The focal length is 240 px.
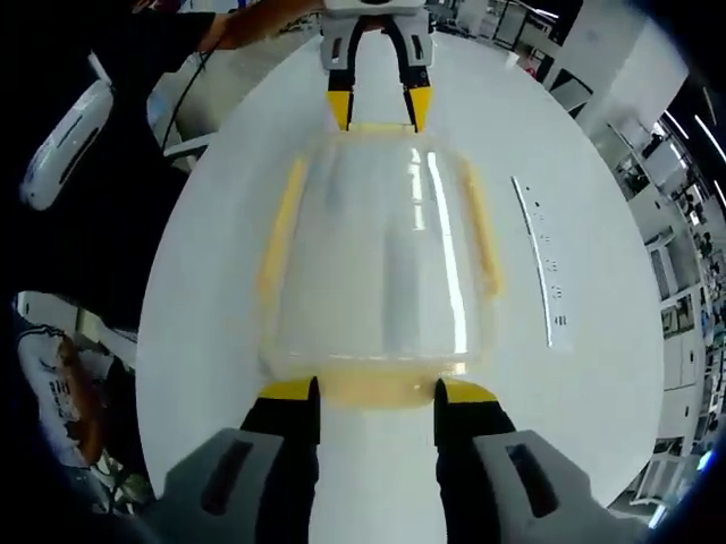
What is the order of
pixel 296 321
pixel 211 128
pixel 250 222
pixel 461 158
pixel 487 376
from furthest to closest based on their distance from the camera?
pixel 211 128, pixel 461 158, pixel 250 222, pixel 487 376, pixel 296 321

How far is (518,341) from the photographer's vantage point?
252 millimetres

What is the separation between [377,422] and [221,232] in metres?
0.30

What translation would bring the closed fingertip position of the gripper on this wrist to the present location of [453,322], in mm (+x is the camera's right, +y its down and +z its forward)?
(62, -12, 90)

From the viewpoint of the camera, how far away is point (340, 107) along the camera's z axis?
174 millimetres

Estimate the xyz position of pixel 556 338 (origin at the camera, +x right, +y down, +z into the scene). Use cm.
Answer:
(25.1, 8.6, 25.6)

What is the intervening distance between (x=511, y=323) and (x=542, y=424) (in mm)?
154

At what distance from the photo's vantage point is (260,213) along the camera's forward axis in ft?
0.92

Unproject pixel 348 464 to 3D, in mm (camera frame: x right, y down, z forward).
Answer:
(-28, 193, 190)

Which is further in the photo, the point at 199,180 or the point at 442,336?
the point at 199,180

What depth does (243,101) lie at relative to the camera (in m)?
0.39

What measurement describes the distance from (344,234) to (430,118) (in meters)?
0.34

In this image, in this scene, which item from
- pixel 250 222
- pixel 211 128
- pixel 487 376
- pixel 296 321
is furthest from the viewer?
pixel 211 128

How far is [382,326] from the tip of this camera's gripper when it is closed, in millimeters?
81

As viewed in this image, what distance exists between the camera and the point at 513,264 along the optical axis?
0.29 metres

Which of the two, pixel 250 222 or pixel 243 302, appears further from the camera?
pixel 250 222

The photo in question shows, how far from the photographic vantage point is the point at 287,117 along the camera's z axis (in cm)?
36.2

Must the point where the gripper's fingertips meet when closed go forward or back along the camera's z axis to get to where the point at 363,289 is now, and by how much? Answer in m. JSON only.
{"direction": "forward", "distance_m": 0.090}

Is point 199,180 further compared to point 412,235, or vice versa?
point 199,180

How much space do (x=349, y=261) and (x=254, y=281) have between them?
11.8 cm

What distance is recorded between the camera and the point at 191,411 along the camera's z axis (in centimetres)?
18.4

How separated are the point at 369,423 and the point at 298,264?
17.4cm

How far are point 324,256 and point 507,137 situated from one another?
0.48m

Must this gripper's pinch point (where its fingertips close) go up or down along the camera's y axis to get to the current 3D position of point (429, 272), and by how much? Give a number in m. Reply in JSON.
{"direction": "up", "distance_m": 0.059}

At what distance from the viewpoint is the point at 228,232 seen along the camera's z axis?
10.53 inches

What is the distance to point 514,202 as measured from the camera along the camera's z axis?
1.090ft

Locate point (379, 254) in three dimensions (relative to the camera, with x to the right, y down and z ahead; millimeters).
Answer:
(3, -21, 230)
